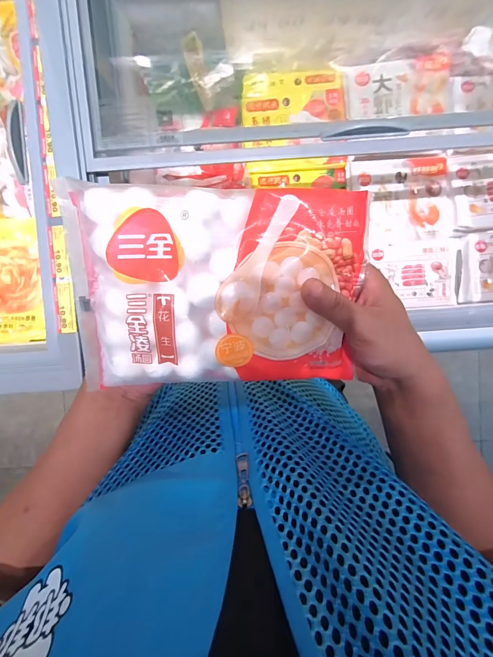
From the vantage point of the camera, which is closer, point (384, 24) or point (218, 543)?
point (218, 543)

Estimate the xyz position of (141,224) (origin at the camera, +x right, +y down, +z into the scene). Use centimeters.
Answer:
(-7.8, -7.8, 24.2)

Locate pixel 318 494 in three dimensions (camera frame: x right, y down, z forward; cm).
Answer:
(4.8, 11.0, 21.7)

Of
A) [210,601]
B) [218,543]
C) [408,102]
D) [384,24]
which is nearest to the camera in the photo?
[210,601]

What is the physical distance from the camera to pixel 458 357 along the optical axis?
1.411m

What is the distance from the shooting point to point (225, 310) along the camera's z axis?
0.254 m

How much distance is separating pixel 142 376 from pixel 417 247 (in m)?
0.816

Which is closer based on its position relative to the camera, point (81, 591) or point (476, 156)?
point (81, 591)

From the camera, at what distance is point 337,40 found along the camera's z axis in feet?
2.438

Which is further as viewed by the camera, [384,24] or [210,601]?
[384,24]

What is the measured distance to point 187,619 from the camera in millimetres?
166

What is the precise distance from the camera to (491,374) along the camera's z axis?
57.08 inches

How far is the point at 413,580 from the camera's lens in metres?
0.184

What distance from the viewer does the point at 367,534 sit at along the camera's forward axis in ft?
0.667

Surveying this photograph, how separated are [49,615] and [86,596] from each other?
0.067ft

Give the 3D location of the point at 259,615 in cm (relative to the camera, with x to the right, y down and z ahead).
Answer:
(0.7, 14.6, 16.7)

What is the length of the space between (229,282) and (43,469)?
9.86 inches

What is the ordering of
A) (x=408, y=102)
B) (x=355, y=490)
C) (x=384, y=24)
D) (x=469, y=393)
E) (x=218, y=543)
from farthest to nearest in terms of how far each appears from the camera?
(x=469, y=393), (x=408, y=102), (x=384, y=24), (x=355, y=490), (x=218, y=543)

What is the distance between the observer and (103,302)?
0.866 feet

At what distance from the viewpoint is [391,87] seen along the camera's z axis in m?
0.806

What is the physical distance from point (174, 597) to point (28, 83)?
2.602 ft

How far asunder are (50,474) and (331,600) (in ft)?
0.878

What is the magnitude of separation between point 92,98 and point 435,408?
2.215ft
